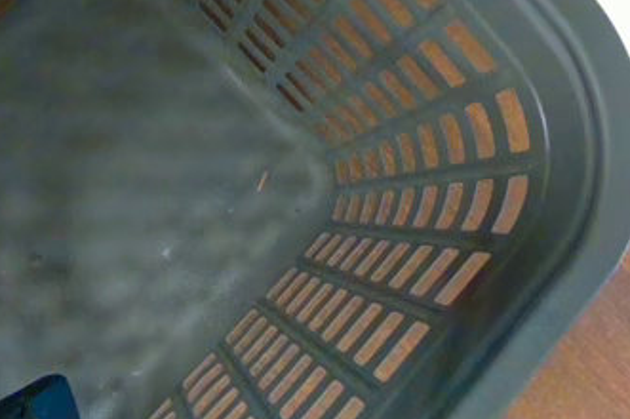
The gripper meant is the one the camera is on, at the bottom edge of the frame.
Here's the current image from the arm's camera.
The Euclidean distance from the gripper fingertips to the basket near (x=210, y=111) is 0.355 metres.
